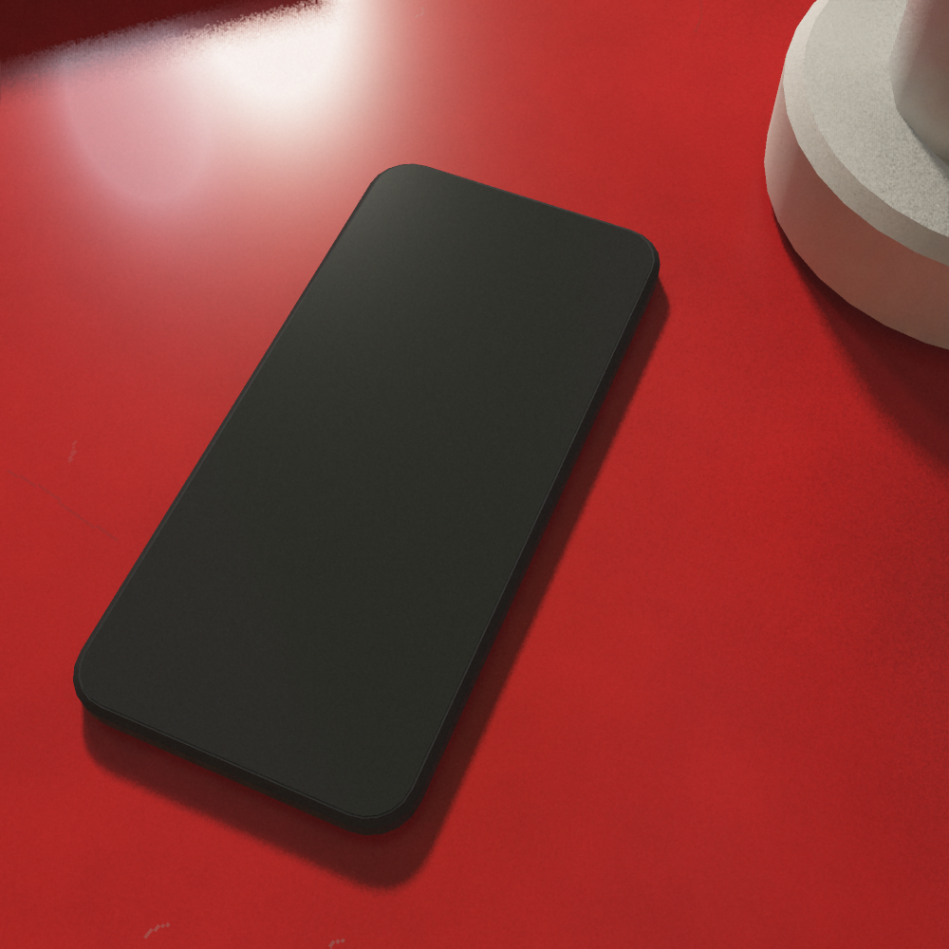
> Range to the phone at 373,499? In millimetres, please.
287
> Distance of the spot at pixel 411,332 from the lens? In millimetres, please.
309
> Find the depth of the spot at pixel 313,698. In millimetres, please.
264
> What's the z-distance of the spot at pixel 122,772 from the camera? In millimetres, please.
266
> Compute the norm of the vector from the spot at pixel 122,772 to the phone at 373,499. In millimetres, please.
77
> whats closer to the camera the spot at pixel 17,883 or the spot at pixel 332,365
spot at pixel 17,883
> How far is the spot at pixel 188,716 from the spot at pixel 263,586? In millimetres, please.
31
